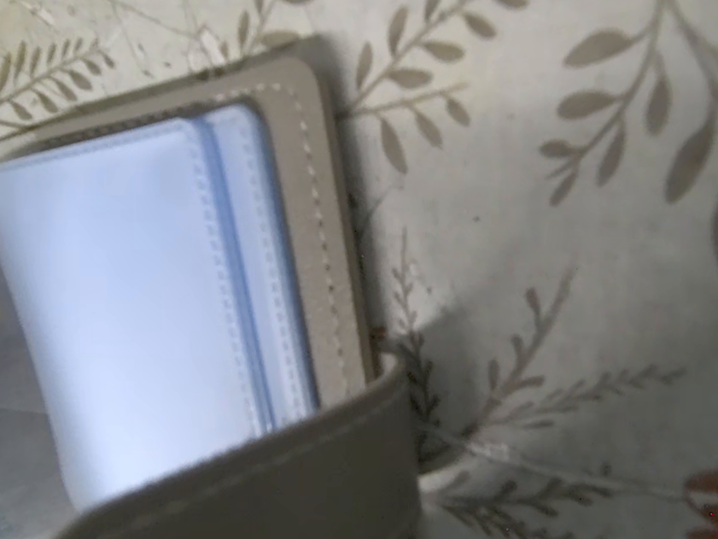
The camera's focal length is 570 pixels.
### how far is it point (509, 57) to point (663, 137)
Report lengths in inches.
They're about 0.8 inches apart.

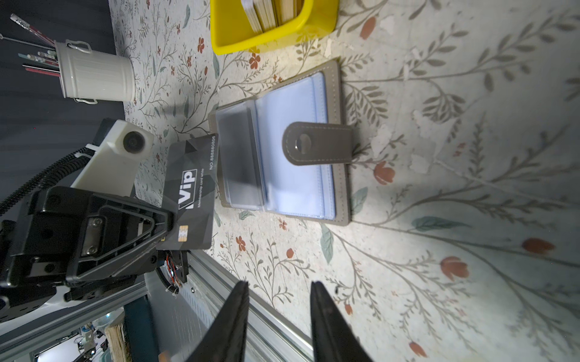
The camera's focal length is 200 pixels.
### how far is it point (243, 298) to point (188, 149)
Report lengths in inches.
They're about 5.1 inches apart.

